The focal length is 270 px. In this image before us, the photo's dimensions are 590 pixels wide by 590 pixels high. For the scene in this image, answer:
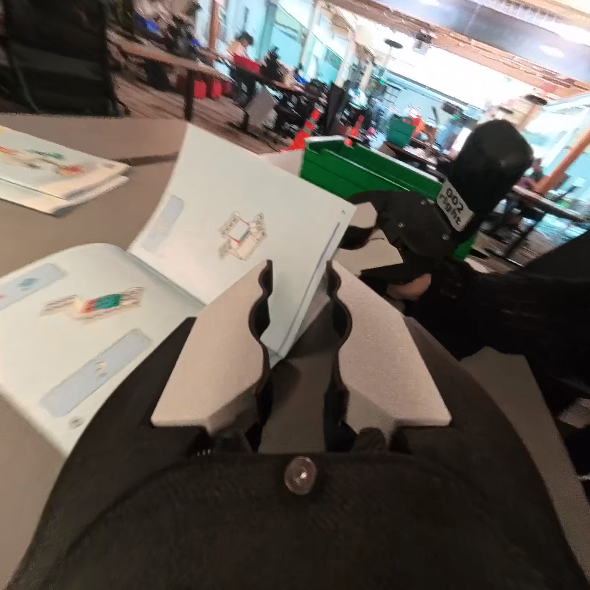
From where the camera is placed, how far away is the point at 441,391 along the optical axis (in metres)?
0.069

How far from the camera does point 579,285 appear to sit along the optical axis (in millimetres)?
299

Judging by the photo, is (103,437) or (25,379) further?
(25,379)

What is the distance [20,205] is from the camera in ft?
0.834

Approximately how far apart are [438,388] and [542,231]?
20.976ft

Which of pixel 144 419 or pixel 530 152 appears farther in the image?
pixel 530 152

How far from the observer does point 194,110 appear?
167.02 inches

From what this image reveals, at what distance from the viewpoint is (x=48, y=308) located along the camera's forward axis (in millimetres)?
179

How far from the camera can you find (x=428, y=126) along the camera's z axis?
429.8 centimetres

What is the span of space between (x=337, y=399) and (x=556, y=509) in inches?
6.88

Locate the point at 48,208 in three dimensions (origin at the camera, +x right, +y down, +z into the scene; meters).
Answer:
(-0.225, -0.081, 0.255)

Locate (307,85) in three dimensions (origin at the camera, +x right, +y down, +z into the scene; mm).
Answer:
(204, -3232, 4090)

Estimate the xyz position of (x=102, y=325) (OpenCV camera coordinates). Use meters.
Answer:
(-0.122, 0.019, 0.178)

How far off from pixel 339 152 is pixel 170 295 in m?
0.516

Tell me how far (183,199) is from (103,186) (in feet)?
0.596

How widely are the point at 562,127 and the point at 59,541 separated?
744.1 cm

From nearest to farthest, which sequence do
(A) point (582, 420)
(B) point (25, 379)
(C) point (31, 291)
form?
(B) point (25, 379) → (C) point (31, 291) → (A) point (582, 420)

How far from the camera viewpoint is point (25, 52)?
4.319ft

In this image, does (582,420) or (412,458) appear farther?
(582,420)

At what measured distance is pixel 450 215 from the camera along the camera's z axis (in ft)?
0.766

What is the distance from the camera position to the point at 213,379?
7.4cm

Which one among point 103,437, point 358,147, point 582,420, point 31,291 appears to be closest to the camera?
point 103,437

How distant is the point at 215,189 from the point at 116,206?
17.3cm
